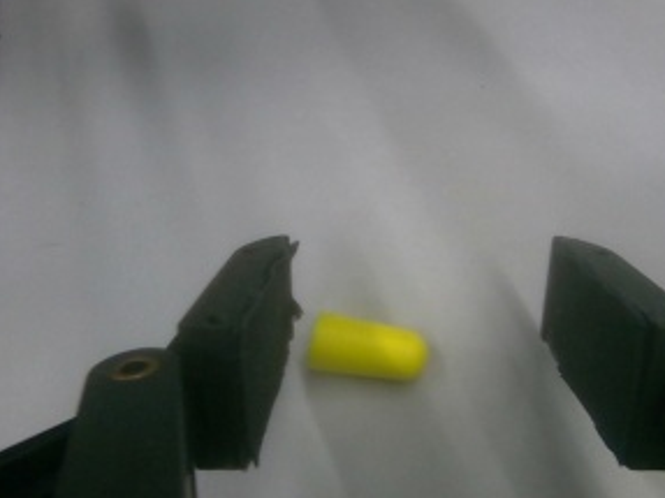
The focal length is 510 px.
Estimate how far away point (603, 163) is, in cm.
13.8
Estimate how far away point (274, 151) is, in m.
0.145
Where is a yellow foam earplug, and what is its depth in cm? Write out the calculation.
Pixel: (360, 348)
Opposite edges: (313, 339), (425, 358)
Apparent size = sqrt((425 - 313)**2 + (358 - 339)**2) = 114 px
Real size ~ 2.4 cm
Depth = focal length * real size / apparent size = 510 * 2.4 / 114 = 10.7 cm
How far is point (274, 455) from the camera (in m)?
0.104
